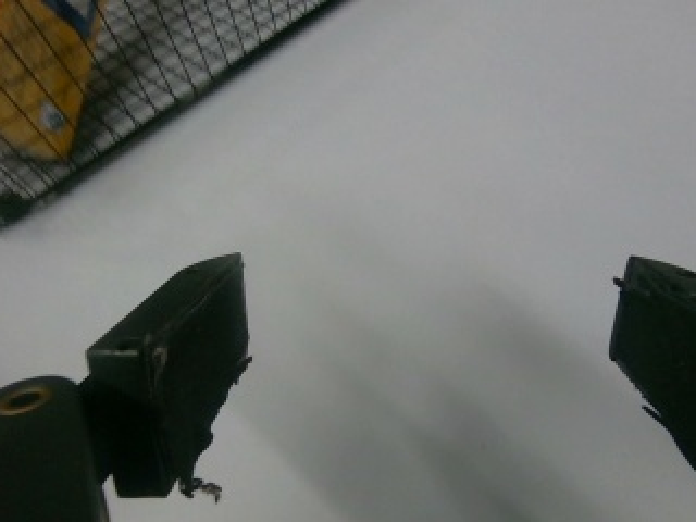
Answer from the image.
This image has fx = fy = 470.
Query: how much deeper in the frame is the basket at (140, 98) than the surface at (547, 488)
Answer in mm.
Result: 123
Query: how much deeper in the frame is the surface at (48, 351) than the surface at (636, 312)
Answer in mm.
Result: 122
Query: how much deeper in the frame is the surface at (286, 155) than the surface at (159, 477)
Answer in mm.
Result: 181
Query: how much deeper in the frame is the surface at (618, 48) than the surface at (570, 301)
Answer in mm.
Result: 81
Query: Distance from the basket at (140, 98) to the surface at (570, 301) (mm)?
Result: 255
